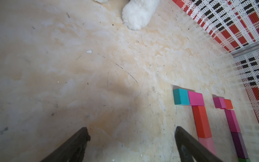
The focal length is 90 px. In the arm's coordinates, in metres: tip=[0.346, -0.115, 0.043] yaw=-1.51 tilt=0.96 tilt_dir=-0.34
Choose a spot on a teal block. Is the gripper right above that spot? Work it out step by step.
Teal block: at (180, 98)
Spot straight below the gripper: (118, 128)
Offset right in the picture ≈ 0.121 m
Offset up in the picture ≈ 0.047 m
Picture right, in the arm's axes = (cos(yaw), sin(yaw)) = (cos(-1.51), sin(-1.51)) = (0.061, -0.998)
Picture up, in the arm's axes = (-sin(yaw), cos(yaw)) = (0.998, 0.061)
Move = offset right × picture right + offset up × picture up = 0.121 × (0.061, -0.998) + 0.047 × (0.998, 0.061) = (0.054, -0.118) m
Goal = tip + move = (0.346, -0.115) + (0.054, -0.118) = (0.400, -0.233) m
Length of the move = √(0.054² + (-0.118)²) = 0.130 m
Lined up (within 0.02 m)? 0.130 ≥ 0.02, so no
